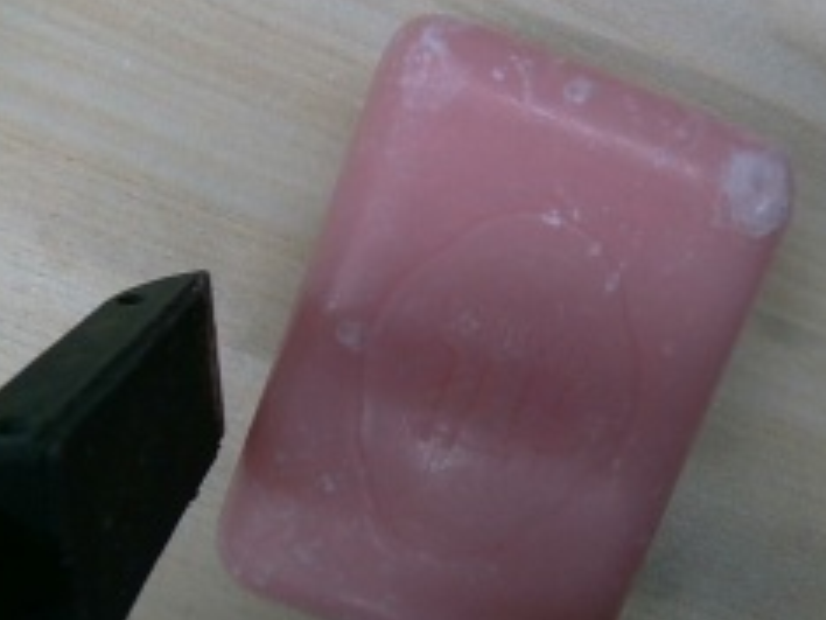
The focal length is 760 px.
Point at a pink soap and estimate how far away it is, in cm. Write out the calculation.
Position in the image: (505, 352)
Edge pixels: (303, 281), (694, 436)
Size in the image = sqrt((694 - 303)^2 + (436 - 281)^2) = 421 px
Actual size: about 5.0 cm
Depth = focal length * actual size / size in the image = 760 * 5.0 / 421 = 9.0 cm
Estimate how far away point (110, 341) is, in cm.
7.4
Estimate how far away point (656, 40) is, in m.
0.113
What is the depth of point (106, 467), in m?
0.067
